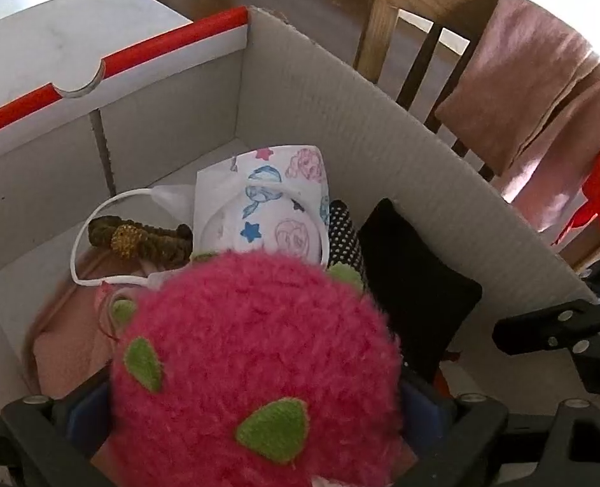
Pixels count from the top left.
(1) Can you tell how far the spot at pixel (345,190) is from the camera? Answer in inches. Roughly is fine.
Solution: 11
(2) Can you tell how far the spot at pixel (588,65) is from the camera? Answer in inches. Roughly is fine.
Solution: 18
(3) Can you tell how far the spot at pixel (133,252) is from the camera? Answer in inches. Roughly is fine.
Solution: 8
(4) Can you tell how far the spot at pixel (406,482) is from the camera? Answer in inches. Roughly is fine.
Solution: 3
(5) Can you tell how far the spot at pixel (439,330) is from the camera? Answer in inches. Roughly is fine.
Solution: 8
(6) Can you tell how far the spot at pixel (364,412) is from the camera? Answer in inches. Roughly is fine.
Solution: 5
